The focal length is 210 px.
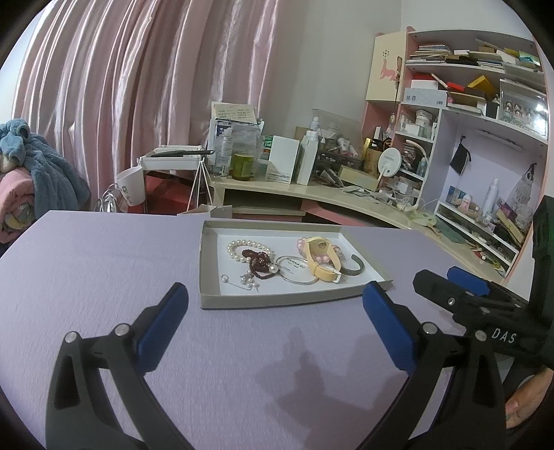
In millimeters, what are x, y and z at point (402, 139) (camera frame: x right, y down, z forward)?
(727, -499, 994)

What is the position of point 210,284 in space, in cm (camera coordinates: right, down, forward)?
(-9.0, 7.9, 27.2)

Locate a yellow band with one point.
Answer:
(320, 258)

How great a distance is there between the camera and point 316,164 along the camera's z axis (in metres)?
1.070

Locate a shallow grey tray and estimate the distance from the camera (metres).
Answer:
(208, 273), 0.289 metres

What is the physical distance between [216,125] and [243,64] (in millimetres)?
442

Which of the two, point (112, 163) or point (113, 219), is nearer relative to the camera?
point (113, 219)

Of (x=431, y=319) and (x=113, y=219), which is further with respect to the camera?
(x=113, y=219)

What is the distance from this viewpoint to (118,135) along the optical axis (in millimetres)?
725

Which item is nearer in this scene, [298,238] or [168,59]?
[298,238]

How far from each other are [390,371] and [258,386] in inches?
6.07

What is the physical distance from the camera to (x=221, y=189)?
0.716 m

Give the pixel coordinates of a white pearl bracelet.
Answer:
[239,246]

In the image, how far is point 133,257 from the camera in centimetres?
28.1

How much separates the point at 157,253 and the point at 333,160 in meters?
1.023

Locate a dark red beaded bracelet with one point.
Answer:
[258,261]

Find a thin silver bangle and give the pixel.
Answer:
(296, 270)

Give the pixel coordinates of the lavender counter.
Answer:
[86,270]

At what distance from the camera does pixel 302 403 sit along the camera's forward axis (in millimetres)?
147

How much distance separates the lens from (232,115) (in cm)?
79.7

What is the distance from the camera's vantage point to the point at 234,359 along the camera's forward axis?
0.183 meters

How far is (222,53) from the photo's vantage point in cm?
78.3

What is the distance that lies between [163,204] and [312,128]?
2.895ft
